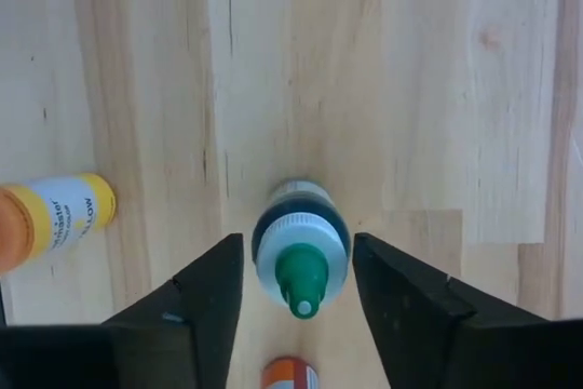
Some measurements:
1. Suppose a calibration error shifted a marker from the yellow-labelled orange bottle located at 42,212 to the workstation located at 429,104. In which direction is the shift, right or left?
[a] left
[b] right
b
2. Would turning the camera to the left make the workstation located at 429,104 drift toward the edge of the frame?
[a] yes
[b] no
a
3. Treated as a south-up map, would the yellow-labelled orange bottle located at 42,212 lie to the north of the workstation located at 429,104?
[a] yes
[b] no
a
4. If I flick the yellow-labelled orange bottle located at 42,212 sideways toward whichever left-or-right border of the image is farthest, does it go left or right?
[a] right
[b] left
a
